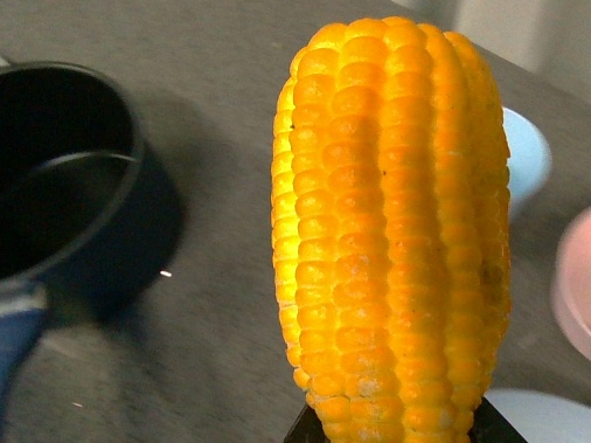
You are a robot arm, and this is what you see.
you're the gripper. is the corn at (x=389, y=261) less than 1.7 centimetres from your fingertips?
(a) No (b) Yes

a

